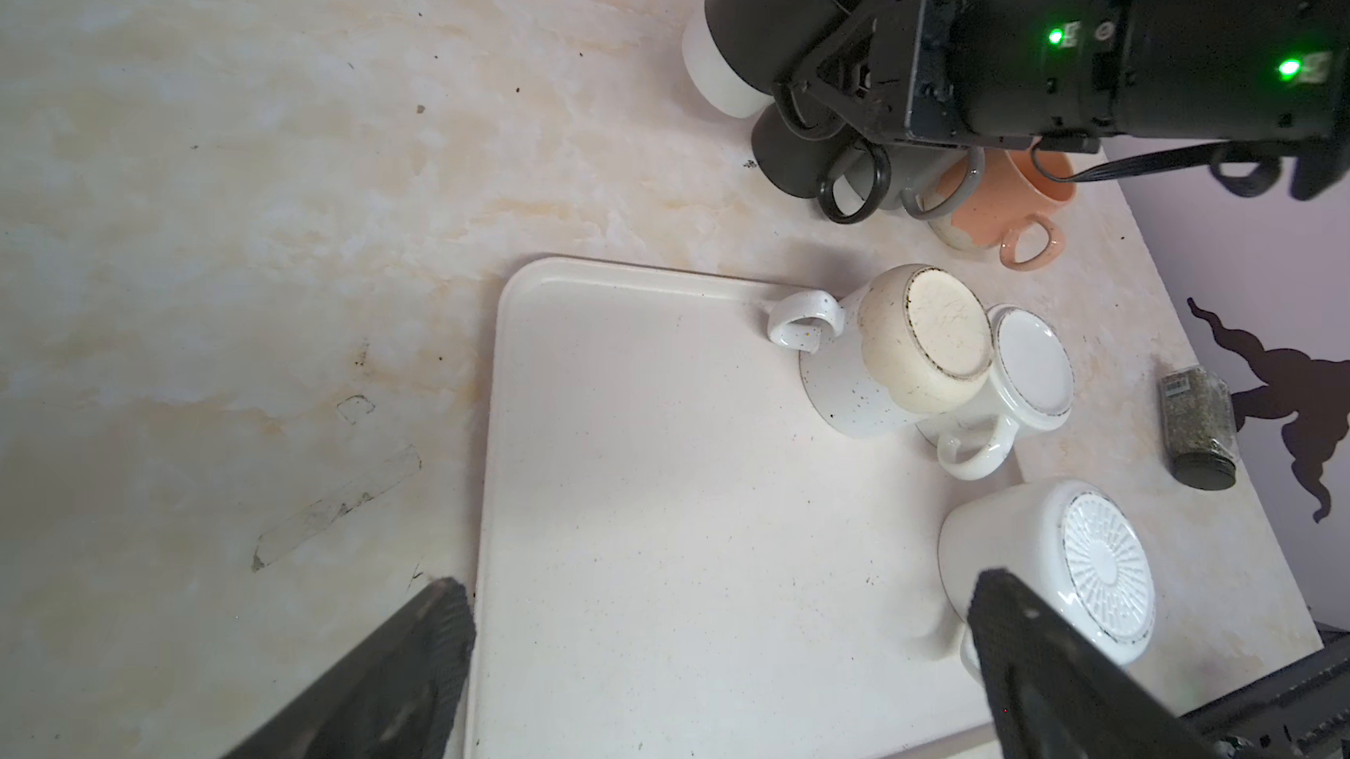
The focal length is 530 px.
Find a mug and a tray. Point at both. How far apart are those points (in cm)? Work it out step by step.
Mug: at (893, 347), depth ≈ 30.0 cm
Tray: at (718, 623), depth ≈ 28.6 cm
Gap in the image plane ≈ 16.9 cm
Depth gap = 30.0 − 28.6 = 1.4 cm
Total distance = √(gap in the image plane² + depth gap²) = √(16.9² + 1.4²) = 17.0 cm
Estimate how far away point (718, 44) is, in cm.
30.4
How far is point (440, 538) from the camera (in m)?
0.250
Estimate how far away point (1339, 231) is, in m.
0.576
